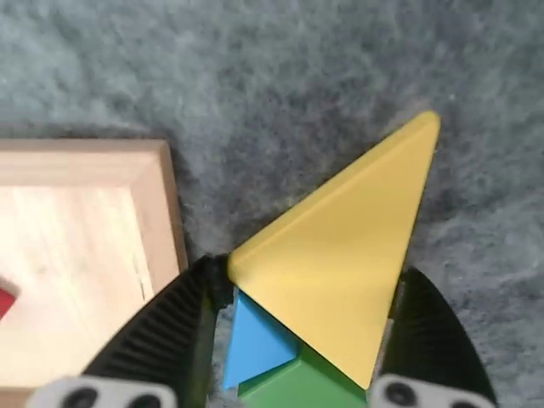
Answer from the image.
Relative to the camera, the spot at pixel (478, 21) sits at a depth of 9.0 cm.
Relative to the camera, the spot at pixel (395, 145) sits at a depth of 9.6 cm.
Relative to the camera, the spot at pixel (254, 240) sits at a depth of 11.4 cm.
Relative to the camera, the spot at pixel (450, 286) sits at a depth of 13.0 cm.
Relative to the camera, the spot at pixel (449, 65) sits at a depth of 9.5 cm.
